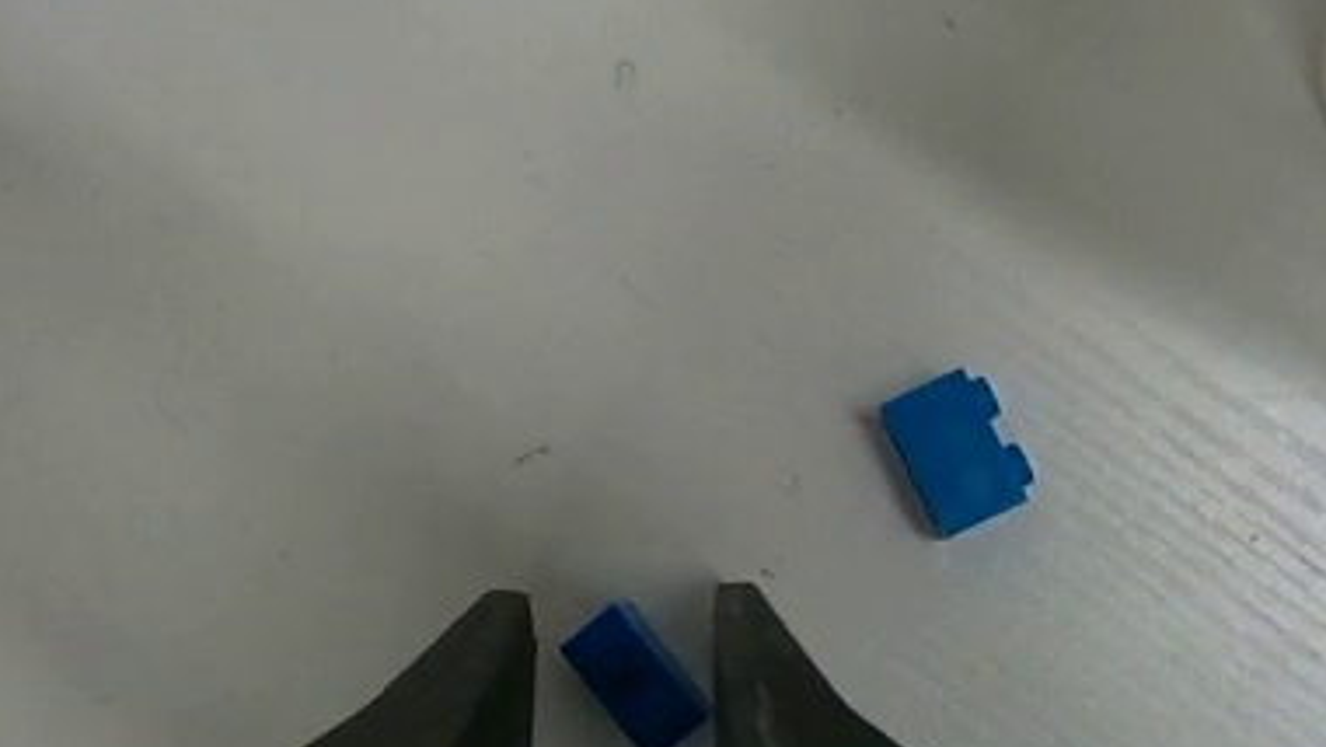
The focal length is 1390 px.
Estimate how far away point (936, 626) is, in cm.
15.0
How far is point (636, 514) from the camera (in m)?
0.15
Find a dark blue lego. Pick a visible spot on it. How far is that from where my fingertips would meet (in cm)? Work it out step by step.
Where the fingertips would meet: pixel (621, 617), depth ≈ 14.9 cm
Dark blue lego: pixel (636, 675), depth ≈ 14.8 cm
Ahead = object depth − fingertip depth = 14.8 − 14.9 = -0.1 cm
Right of the fingertips ≈ 0.2 cm
Down from the fingertips ≈ 0.6 cm
Straight-line distance = √(ahead² + right² + down²) = √((-0.1)² + 0.2² + 0.6²) = 0.6 cm
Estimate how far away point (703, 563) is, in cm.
15.4
